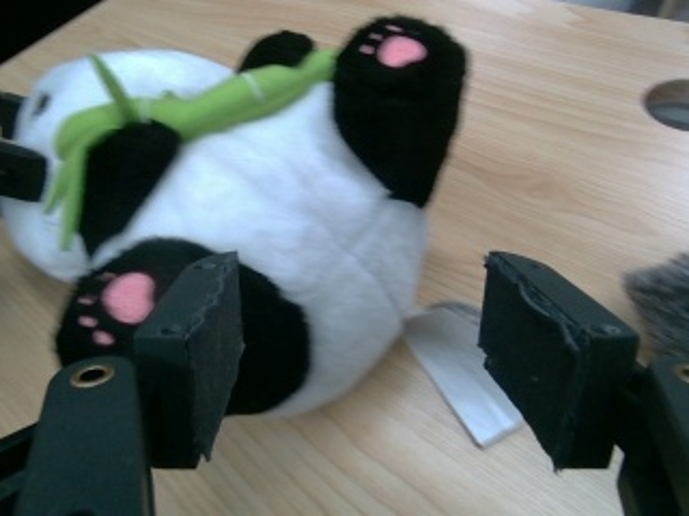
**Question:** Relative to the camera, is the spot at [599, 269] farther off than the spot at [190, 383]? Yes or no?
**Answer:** Yes.

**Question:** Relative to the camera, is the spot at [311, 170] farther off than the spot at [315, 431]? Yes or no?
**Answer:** No.

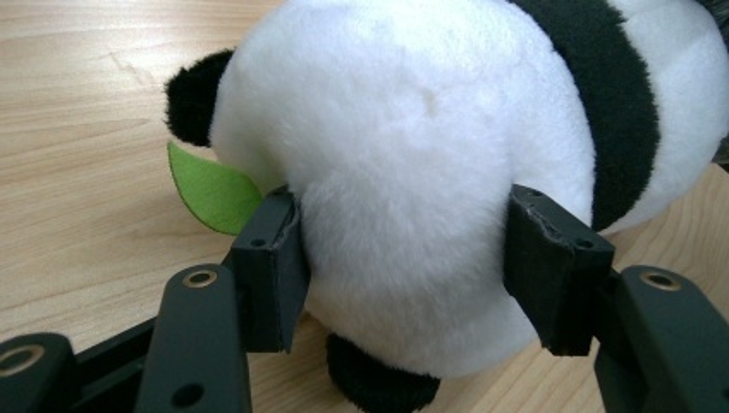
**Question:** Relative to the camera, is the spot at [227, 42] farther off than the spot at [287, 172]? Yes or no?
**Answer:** Yes.

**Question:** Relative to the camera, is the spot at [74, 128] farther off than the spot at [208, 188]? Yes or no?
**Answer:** Yes.

